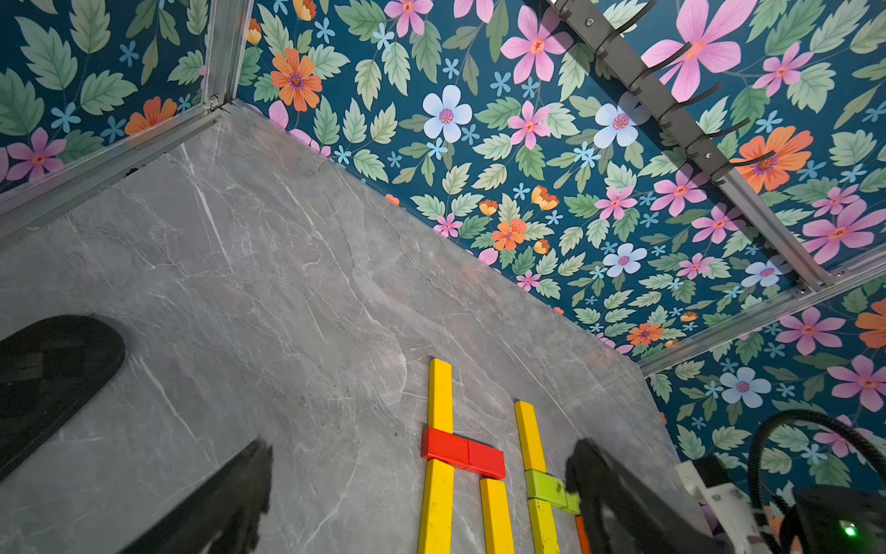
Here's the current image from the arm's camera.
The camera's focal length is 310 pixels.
Input: Along the approach vector, what's the offset from the TCP to the glossy yellow rectangular block near (435, 533)? A rough figure will do.
Output: 0.11 m ahead.
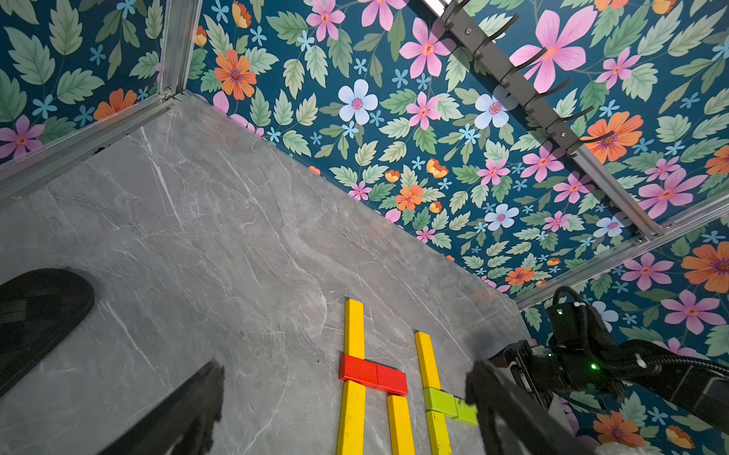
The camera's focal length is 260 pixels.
Input: Along the approach vector, what's the offset from the TCP to the short yellow block near (426, 356)? A rough figure will do.
Output: 0.25 m ahead.
